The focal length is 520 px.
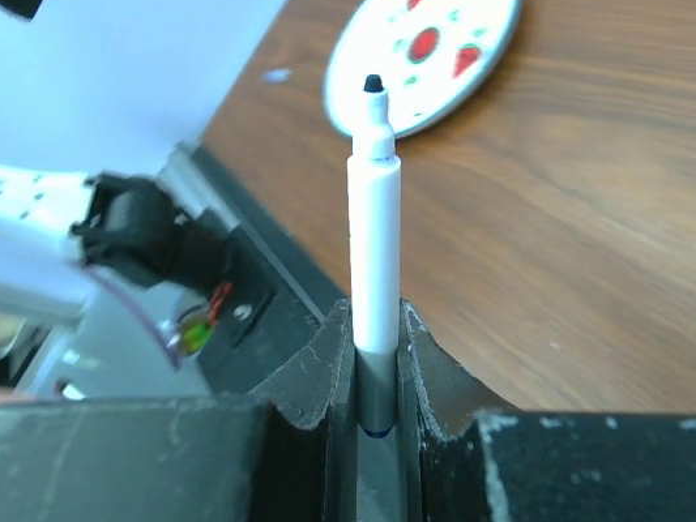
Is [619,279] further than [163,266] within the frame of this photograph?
No

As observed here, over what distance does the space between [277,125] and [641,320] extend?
455mm

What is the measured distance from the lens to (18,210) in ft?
1.390

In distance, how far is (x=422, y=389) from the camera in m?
0.083

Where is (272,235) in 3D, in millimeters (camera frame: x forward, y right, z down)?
(533, -77, -26)

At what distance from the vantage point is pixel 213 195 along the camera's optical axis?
2.116 ft

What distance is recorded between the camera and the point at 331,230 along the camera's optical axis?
1.540 ft

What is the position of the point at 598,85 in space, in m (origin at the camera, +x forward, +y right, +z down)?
(0.326, 0.166, -0.117)

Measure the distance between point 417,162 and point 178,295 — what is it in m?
0.345

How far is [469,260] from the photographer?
0.354 meters

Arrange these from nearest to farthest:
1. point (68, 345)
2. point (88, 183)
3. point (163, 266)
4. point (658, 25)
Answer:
1. point (658, 25)
2. point (88, 183)
3. point (163, 266)
4. point (68, 345)

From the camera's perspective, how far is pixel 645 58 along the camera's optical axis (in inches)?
12.15

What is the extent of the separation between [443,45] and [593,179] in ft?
0.648

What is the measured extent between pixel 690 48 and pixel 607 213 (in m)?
0.112

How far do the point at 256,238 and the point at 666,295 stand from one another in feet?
1.300

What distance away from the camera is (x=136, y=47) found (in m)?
0.677

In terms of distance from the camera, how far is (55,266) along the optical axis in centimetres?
76.4

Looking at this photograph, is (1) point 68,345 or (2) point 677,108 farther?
(1) point 68,345

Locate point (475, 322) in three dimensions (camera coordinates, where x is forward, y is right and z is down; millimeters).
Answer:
(334, 84, 41)

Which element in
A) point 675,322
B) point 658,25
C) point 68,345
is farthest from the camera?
point 68,345

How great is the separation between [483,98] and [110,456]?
1.323 feet

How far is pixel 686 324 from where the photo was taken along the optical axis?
0.248 meters

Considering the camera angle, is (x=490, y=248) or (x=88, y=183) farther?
(x=88, y=183)
